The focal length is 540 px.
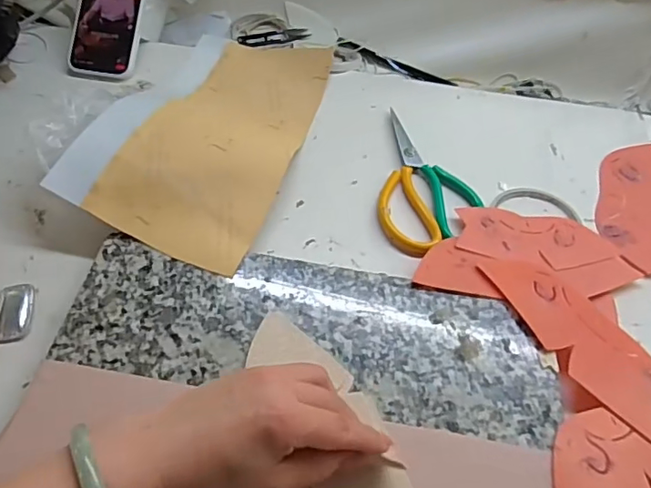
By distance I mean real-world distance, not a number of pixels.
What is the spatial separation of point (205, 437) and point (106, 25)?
53.5cm

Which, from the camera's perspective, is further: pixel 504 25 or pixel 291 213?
pixel 504 25

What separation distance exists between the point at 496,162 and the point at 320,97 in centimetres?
21.5

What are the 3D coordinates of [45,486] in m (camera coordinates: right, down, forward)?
(-0.139, 0.119, 0.280)

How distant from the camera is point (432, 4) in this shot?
0.686m

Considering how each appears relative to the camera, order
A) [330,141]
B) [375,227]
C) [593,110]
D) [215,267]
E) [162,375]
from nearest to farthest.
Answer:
[162,375] → [215,267] → [375,227] → [330,141] → [593,110]

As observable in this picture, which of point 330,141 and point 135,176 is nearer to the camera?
point 135,176

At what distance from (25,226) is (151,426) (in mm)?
294

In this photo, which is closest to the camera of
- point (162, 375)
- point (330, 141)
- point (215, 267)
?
point (162, 375)

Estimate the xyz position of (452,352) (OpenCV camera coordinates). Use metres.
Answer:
(0.097, 0.081, 0.439)

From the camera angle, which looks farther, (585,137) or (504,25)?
(504,25)

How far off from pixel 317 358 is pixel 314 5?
513 millimetres

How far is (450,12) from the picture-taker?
68.6 cm

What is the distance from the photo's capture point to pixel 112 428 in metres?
0.316

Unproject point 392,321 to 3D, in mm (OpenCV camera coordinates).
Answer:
(52, 60, 449)

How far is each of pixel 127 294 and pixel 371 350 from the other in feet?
0.660

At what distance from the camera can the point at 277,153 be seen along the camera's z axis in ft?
1.739

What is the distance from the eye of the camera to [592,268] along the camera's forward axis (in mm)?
513

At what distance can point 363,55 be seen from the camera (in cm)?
71.5

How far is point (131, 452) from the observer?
0.303 m

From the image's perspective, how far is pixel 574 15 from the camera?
679 millimetres

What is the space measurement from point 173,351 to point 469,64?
1.749 feet

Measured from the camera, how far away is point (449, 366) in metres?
0.431
